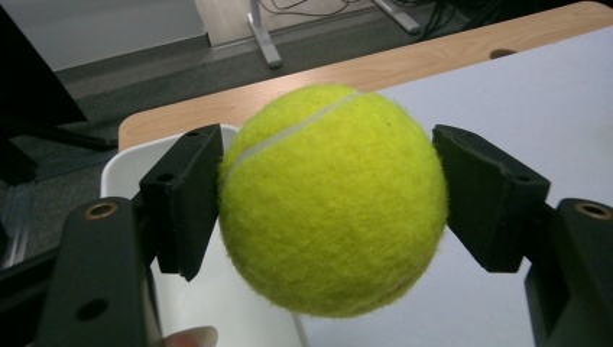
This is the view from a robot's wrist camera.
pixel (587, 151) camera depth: 0.33 metres.
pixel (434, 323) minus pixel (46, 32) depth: -1.18 metres.
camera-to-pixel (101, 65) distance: 1.58 metres.
